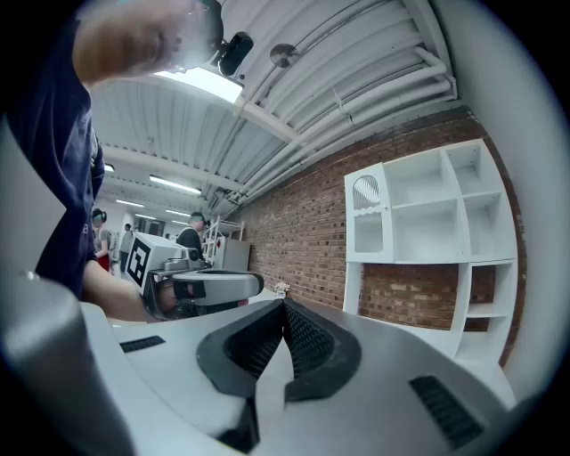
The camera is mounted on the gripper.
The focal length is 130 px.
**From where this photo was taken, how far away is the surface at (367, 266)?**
Looks like 990 mm.

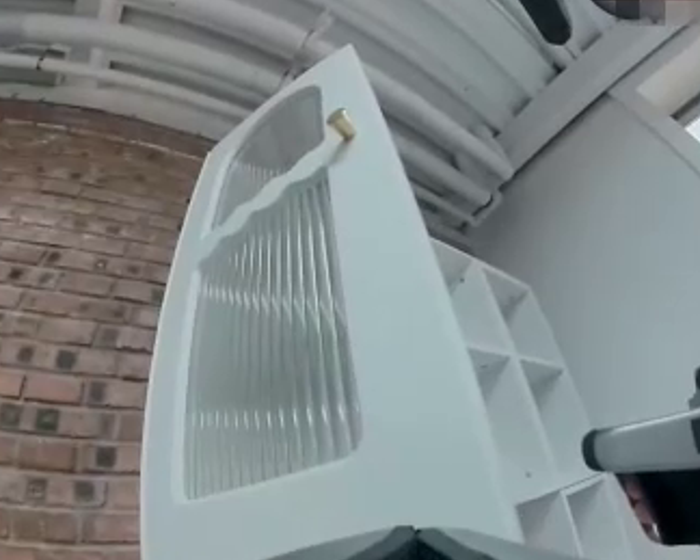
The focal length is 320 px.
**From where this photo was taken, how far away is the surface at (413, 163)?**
Looks like 1306 mm.

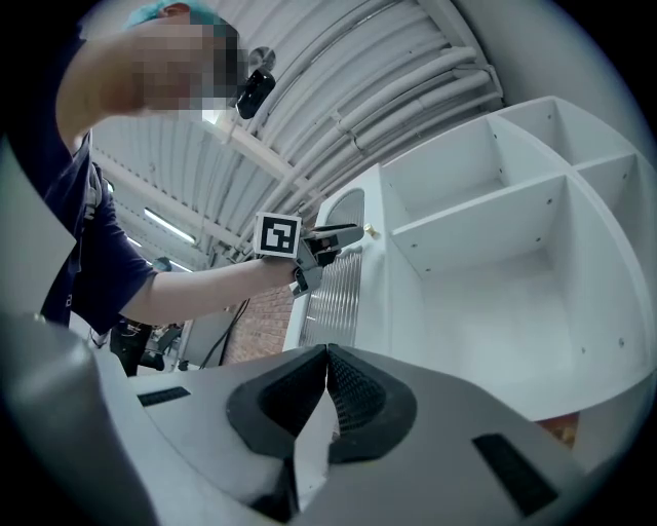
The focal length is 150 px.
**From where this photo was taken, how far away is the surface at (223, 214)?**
Looks like 2291 mm.

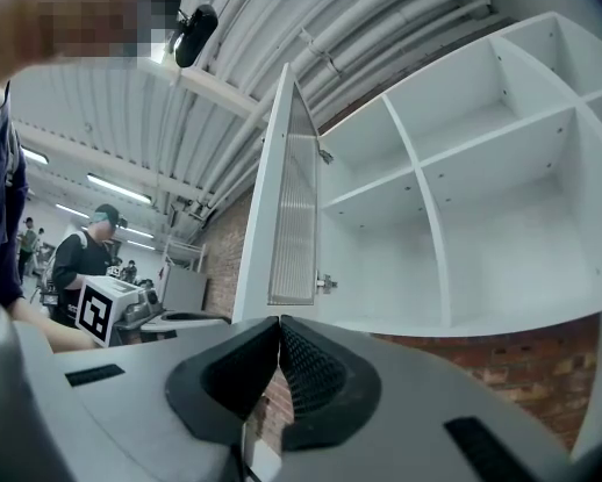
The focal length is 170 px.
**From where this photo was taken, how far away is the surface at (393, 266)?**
Looks like 521 mm.

